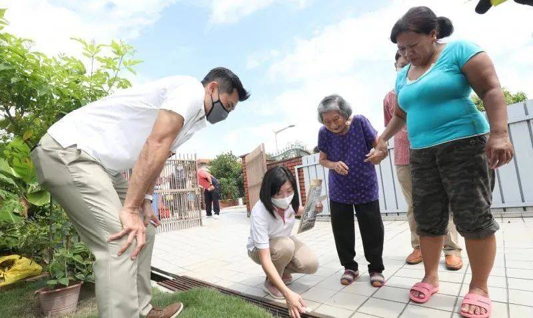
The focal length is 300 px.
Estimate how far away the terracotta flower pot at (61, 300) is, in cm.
246.7
